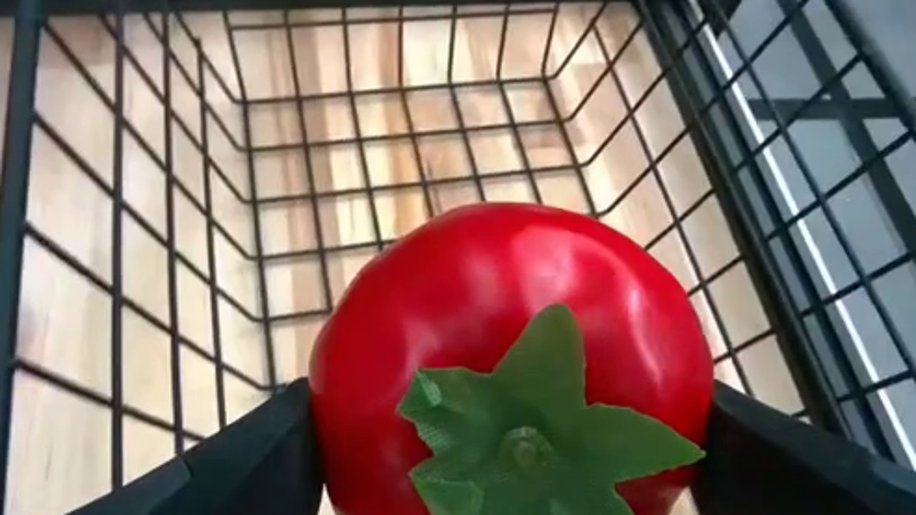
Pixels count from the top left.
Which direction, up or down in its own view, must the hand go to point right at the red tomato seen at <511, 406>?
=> up
